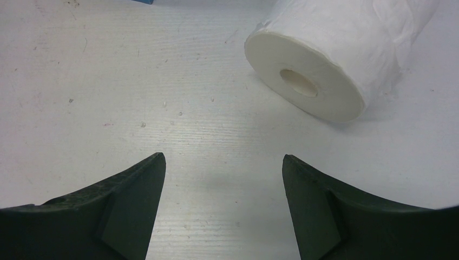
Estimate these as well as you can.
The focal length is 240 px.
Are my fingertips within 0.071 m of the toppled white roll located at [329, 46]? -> no
